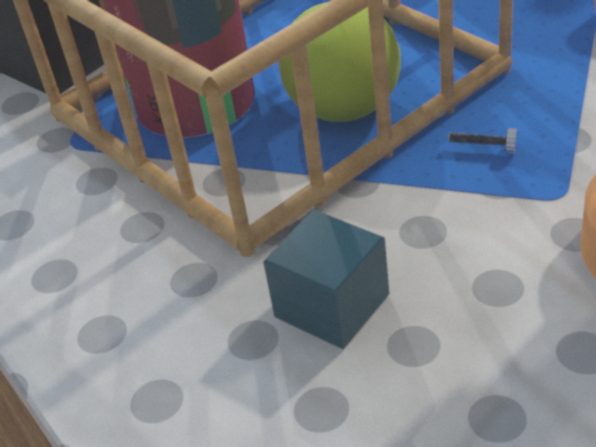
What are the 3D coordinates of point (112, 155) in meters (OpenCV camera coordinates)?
(-0.106, -0.039, 0.567)

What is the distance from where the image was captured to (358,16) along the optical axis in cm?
54.4

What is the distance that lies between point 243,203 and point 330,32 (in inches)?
4.57

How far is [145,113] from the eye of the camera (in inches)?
22.76

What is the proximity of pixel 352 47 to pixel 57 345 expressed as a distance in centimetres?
21.8

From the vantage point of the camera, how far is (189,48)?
1.769ft

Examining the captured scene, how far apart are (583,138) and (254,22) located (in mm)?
242

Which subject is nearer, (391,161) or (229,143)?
(229,143)

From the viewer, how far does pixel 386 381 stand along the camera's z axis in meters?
0.439

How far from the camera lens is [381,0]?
485 millimetres

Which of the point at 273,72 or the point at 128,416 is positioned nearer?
the point at 128,416

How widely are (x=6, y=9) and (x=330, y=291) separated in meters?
0.303

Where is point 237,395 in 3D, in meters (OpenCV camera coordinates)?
(-0.027, 0.077, 0.443)

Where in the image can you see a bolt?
(487,140)

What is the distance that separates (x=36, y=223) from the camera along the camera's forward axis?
0.547m

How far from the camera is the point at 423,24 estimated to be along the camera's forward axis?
625mm

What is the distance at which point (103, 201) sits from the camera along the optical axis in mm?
553

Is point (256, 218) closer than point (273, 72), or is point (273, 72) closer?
point (256, 218)
